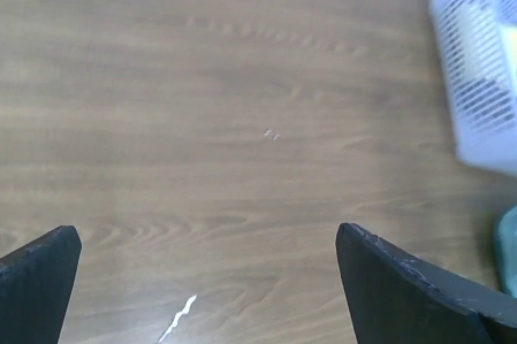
approach-axis distance from the jaw tips to the small white scrap at [190, 300]: 3 inches.
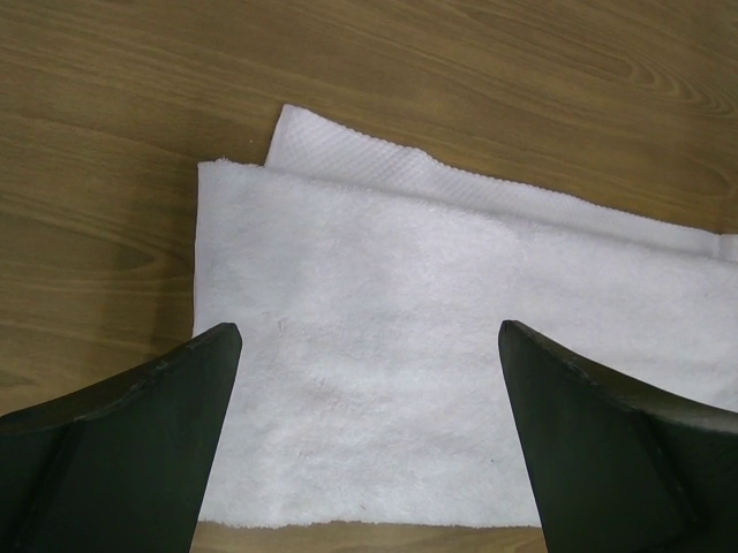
approach-axis distance from the jaw tips to the white towel at [367, 296]: 3 inches.
